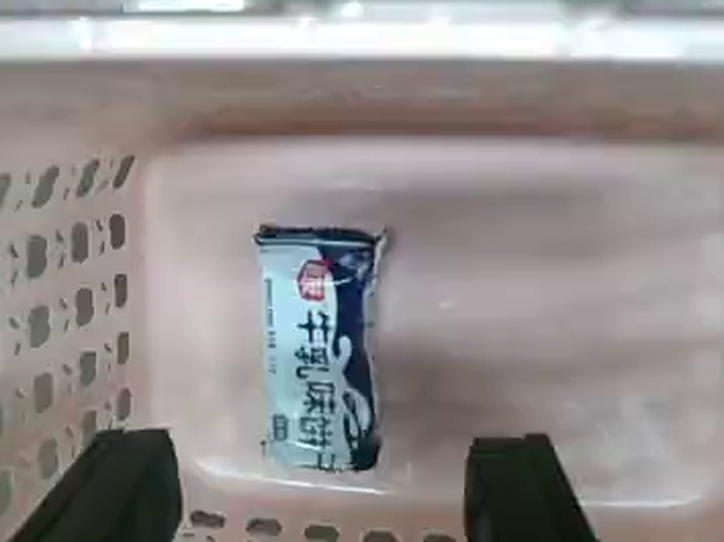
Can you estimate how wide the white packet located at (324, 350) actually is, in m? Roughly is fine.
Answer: Roughly 0.04 meters.
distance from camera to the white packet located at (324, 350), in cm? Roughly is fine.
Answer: It's 28 centimeters away.
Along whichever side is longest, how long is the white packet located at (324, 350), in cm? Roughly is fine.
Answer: Approximately 9 centimeters.
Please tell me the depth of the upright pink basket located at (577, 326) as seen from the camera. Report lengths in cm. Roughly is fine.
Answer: The camera is 30 centimeters from the upright pink basket located at (577, 326).
